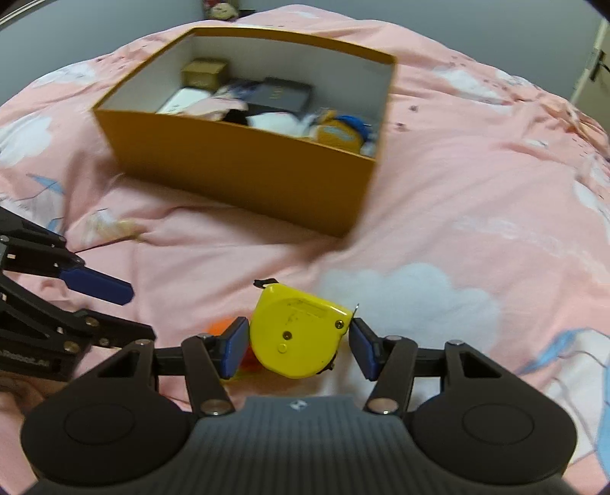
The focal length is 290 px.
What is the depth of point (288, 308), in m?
0.143
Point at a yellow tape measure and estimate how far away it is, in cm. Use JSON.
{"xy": [299, 337], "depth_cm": 14.0}
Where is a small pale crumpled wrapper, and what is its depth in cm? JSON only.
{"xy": [114, 229], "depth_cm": 25.6}
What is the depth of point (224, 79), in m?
0.357
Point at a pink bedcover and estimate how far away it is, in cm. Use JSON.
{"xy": [458, 229], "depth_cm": 18.1}
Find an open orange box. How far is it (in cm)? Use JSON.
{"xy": [244, 160], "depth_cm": 24.3}
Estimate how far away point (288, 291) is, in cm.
14.5
